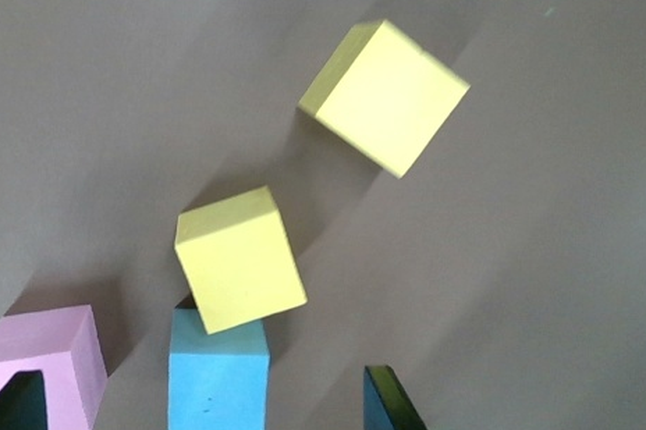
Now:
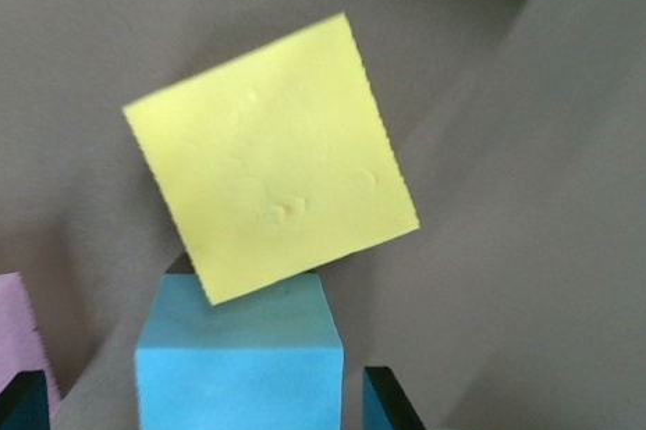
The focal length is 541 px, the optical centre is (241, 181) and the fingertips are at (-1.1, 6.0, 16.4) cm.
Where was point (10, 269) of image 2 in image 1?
[85, 302]
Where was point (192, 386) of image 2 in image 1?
[195, 372]
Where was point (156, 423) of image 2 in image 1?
[176, 390]
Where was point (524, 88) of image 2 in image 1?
[372, 222]
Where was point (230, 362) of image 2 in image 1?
[215, 361]
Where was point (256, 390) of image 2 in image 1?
[226, 375]
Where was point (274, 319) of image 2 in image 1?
[237, 339]
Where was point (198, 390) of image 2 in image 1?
[198, 374]
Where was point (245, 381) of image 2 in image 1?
[221, 370]
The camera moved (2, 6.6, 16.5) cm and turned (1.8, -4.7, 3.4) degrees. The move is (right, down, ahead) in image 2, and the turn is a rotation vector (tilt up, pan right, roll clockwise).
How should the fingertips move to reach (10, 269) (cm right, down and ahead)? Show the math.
Same point in image 1: (85, 302)
Lens distortion: small
Without the rotation = (85, 302) rotated by (-1.8, 4.7, -3.4) degrees = (139, 325)
Disparity in x = 139 - 10 = 129 px
Pixels from centre = 139 - 241 = -102 px
Depth = (focal length * move right - pixels from centre * move ahead) / disparity = (541 * 2 - (-102) * 16.5) / 129 = (1082 - (-1683)) / 129 = 2765 / 129 = 21.4 cm
Right of the camera = (x - centre x) * depth / focal length = (10 - 241) * 21.4 / 541 = -9.1 cm
Down from the camera = (y - centre y) * depth / focal length = (269 - 181) * 21.4 / 541 = 3.5 cm
Offset = (right, down, depth) - fingertips = (-9.1, 3.5, 21.4) - (-1.1, 6.0, 16.4) = (-8.0, -2.5, 5.0) cm
Between the fingers? no
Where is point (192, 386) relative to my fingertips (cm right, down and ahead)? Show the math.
Same point in image 1: (195, 372)
Lens distortion: small
Without the rotation = (195, 372) rotated by (-1.8, 4.7, -3.4) degrees = (251, 392)
Disparity in x = 251 - 192 = 59 px
Pixels from centre = 251 - 241 = 10 px
Depth = (focal length * move right - pixels from centre * move ahead) / disparity = (541 * 2 - 10 * 16.5) / 59 = (1082 - 165) / 59 = 917 / 59 = 15.5 cm
Right of the camera = (x - centre x) * depth / focal length = (192 - 241) * 15.5 / 541 = -1.4 cm
Down from the camera = (y - centre y) * depth / focal length = (386 - 181) * 15.5 / 541 = 5.9 cm
Offset = (right, down, depth) - fingertips = (-1.4, 5.9, 15.5) - (-1.1, 6.0, 16.4) = (-0.3, -0.1, -0.9) cm
Between the fingers? yes
